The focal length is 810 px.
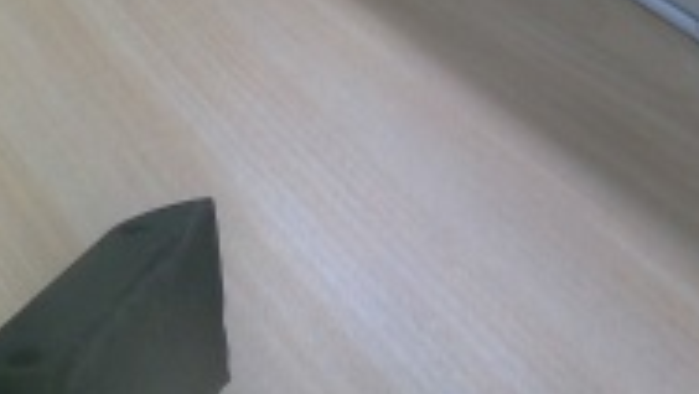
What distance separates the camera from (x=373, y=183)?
174mm

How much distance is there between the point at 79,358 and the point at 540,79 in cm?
14.0

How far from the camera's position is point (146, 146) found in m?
0.19

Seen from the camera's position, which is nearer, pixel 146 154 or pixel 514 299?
pixel 514 299

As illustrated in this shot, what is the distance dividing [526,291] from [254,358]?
5.3 centimetres

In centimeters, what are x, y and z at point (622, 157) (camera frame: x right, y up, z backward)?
(6.0, 0.8, -17.0)

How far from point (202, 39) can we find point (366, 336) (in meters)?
0.09

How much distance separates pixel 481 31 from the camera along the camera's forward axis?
19.8 cm

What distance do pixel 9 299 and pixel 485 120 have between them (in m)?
0.10

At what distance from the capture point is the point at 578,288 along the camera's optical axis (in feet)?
0.50

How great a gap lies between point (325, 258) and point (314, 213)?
0.038ft

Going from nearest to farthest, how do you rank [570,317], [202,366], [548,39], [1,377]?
[1,377] → [202,366] → [570,317] → [548,39]

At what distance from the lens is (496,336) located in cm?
15.0

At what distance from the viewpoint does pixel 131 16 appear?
0.22 metres

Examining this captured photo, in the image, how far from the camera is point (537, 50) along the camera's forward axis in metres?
0.19

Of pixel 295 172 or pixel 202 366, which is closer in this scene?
pixel 202 366

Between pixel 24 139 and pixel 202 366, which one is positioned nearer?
pixel 202 366

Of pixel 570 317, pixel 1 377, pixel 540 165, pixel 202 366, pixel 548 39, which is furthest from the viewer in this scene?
pixel 548 39

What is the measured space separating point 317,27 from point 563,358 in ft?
0.34

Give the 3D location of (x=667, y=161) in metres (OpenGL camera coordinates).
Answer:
(0.069, 0.008, -0.167)

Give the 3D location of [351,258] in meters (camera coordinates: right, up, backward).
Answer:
(0.001, -0.012, -0.164)

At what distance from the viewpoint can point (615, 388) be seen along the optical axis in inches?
5.52

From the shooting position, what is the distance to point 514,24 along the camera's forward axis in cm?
19.8
